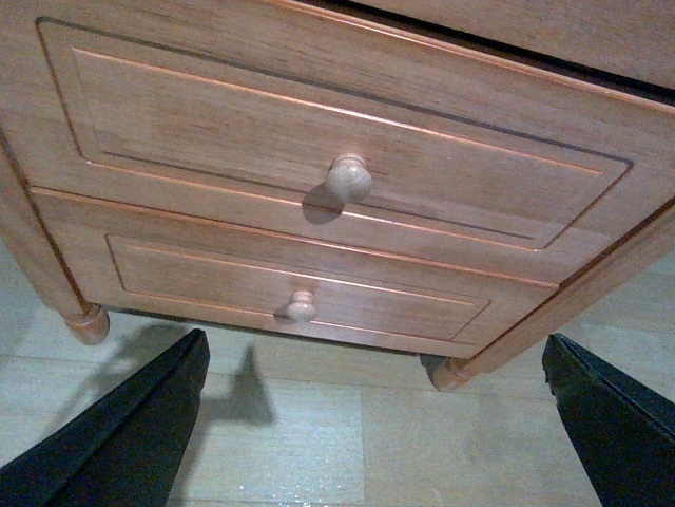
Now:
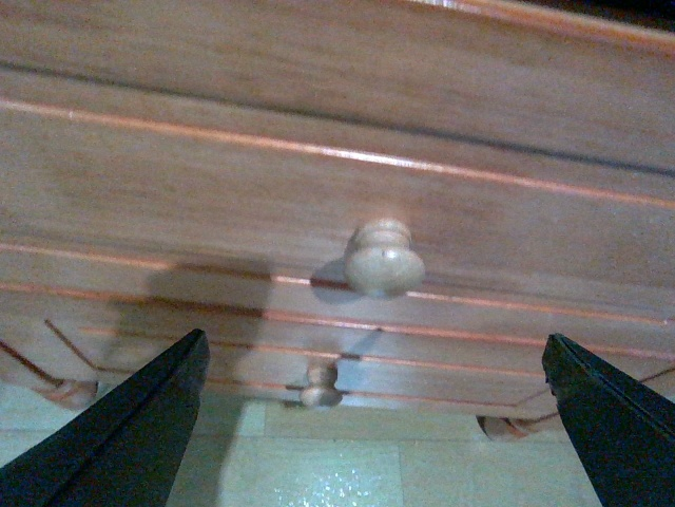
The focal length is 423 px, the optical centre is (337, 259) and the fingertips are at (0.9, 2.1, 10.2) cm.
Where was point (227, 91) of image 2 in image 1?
[269, 66]
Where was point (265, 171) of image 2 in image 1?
[283, 117]
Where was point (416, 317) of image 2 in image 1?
[371, 239]
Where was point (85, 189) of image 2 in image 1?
[174, 123]
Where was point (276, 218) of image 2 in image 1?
[286, 149]
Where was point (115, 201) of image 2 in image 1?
[190, 132]
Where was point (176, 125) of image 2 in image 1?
[238, 85]
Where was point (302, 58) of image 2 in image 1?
[309, 52]
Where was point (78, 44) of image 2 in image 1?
[198, 37]
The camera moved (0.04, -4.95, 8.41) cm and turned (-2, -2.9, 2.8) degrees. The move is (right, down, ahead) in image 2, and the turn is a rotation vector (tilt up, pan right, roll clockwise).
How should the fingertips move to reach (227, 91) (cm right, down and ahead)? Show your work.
Same point in image 1: (269, 66)
Lens distortion: small
Corrected for the turn = (269, 66) rotated by (2, 2.9, -2.8) degrees = (280, 52)
Shift in x = 280 − 227 = 53 px
Pixels from centre = 280 − 337 = -57 px
Depth = (focal length × move right − pixels from centre × move ahead) ÷ shift = (423 × 0.04 − (-57) × 8.41) ÷ 53 = (16.92 − (-479.37)) ÷ 53 = 496.29 ÷ 53 = 9.4 cm
Right of the camera = (x − centre x) × depth ÷ focal length = (227 − 337) × 9.4 ÷ 423 = -2.4 cm
Down from the camera = (y − centre y) × depth ÷ focal length = (91 − 259) × 9.4 ÷ 423 = -3.7 cm
From the fingertips = (right, down, depth) − fingertips = (-2.4, -3.7, 9.4) − (0.9, 2.1, 10.2) = (-3.3, -5.8, -0.8) cm
Between the fingers? no
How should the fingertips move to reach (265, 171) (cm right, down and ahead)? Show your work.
Same point in image 1: (283, 117)
Lens distortion: small
Corrected for the turn = (283, 117) rotated by (2, 2.9, -2.8) degrees = (297, 104)
Shift in y = 104 − 171 = -67 px
Pixels from centre = 104 − 259 = -155 px
Depth = (focal length × move down − pixels from centre × move ahead) ÷ shift = (423 × (-4.95) − (-155) × 8.41) ÷ (-67) = (-2093.85 − (-1303.55)) ÷ (-67) = -790.3 ÷ (-67) = 11.8 cm
Right of the camera = (x − centre x) × depth ÷ focal length = (265 − 337) × 11.8 ÷ 423 = -2.0 cm
Down from the camera = (y − centre y) × depth ÷ focal length = (171 − 259) × 11.8 ÷ 423 = -2.5 cm
From the fingertips = (right, down, depth) − fingertips = (-2.0, -2.5, 11.8) − (0.9, 2.1, 10.2) = (-2.9, -4.6, 1.6) cm
Between the fingers? no
